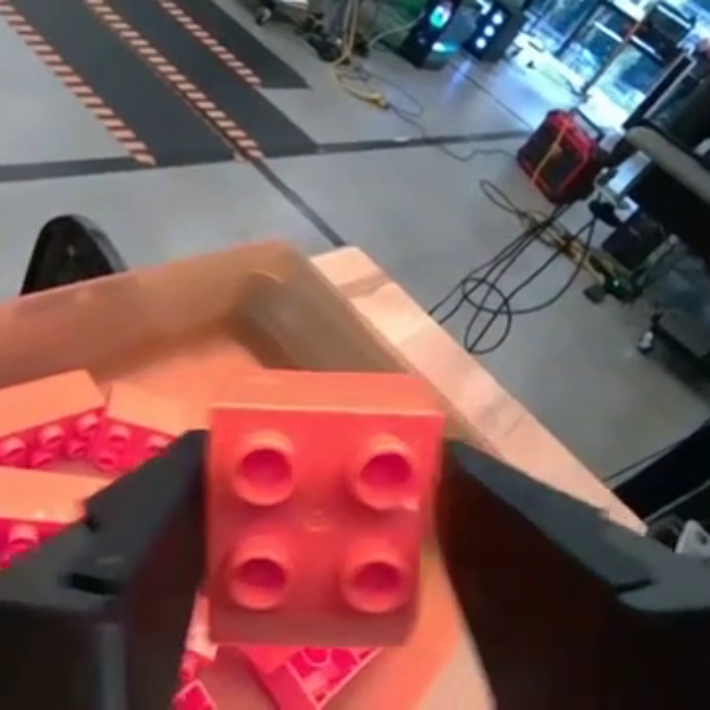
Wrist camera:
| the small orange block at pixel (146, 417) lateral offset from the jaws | left by 58 mm |
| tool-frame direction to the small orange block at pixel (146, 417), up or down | down |
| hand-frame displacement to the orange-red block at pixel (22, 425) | left by 96 mm, then down by 41 mm, then forward by 105 mm |
